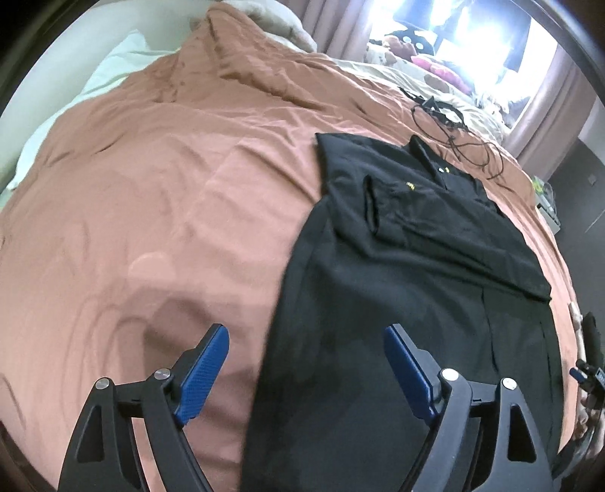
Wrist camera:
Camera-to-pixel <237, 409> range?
0.141 meters
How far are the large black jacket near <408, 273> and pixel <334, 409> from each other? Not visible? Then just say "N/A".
0.161 meters
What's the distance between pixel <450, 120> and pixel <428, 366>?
0.789 meters
